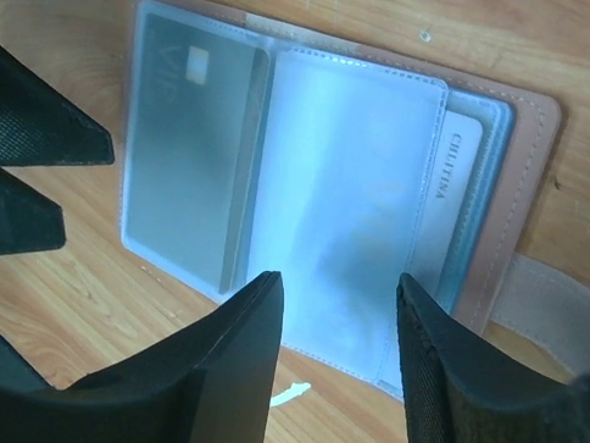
Tell me if pixel (445,219) is beyond 0.2 metres from the camera.
Options: No | Yes
Answer: No
Tell me if pixel (107,28) is beyond 0.4 metres from the camera.
Options: No | Yes
Answer: No
Tell me if pixel (142,402) is beyond 0.1 metres from the camera.
Options: Yes | No
Answer: No
Tell me if pixel (179,171) is beyond 0.09 metres from the camera.
Options: Yes | No
Answer: Yes
Tell me if pixel (99,248) is beyond 0.2 metres from the camera.
Options: No | Yes
Answer: Yes
Tell me if pixel (280,352) is beyond 0.1 metres from the camera.
Options: Yes | No
Answer: Yes
What depth does the camera see pixel (232,145) at?
Options: 0.086 metres | 0.174 metres
Answer: 0.174 metres
Can you measure pixel (445,219) to pixel (142,402)?
Options: 0.046 metres | 0.099 metres
Answer: 0.099 metres
